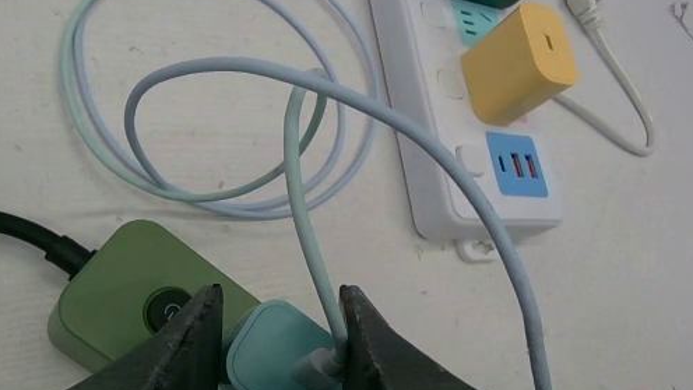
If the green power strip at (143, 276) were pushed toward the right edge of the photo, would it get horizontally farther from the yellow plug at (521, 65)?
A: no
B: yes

A

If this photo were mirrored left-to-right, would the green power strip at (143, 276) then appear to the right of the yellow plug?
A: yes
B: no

A

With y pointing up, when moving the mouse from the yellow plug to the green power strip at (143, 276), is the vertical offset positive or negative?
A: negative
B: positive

A

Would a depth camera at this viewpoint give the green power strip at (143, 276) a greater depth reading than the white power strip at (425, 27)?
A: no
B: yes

A

